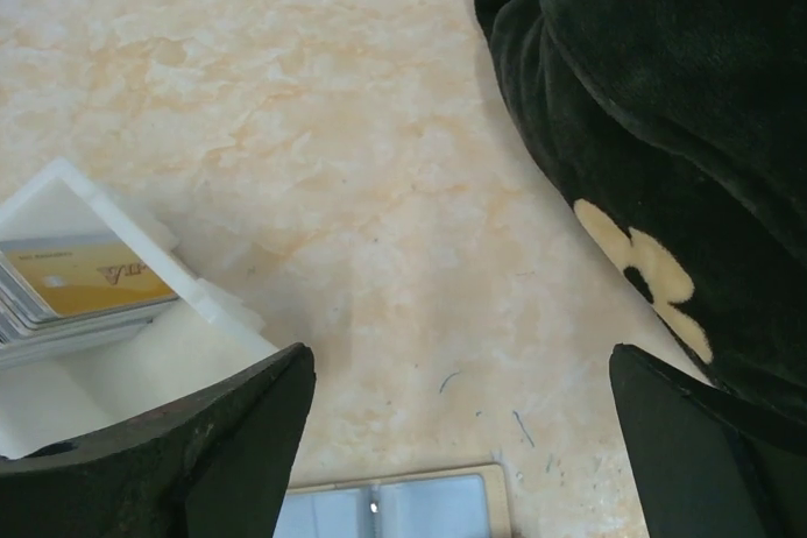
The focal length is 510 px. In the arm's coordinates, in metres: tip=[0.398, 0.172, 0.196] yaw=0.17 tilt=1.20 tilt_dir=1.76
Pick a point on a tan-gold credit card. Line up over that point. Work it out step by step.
Tan-gold credit card: at (84, 276)
Where the gripper would land: (479, 408)
Error right in the image ≈ -0.223 m
Error up in the image ≈ 0.066 m
Image right, in the arm's axes = (cos(yaw), sin(yaw)) = (cos(0.17), sin(0.17)) = (0.986, 0.169)
Image up, in the arm's axes = (-sin(yaw), cos(yaw)) = (-0.169, 0.986)
Move = error right * image right + error up * image up = -0.223 * (0.986, 0.169) + 0.066 * (-0.169, 0.986) = (-0.231, 0.027) m
New position = tip + move = (0.398, 0.172) + (-0.231, 0.027) = (0.167, 0.199) m
Length of the move = sqrt((-0.231)^2 + 0.027^2) = 0.233 m
Lined up before the move (within 0.02 m)? 0.233 >= 0.02, so no
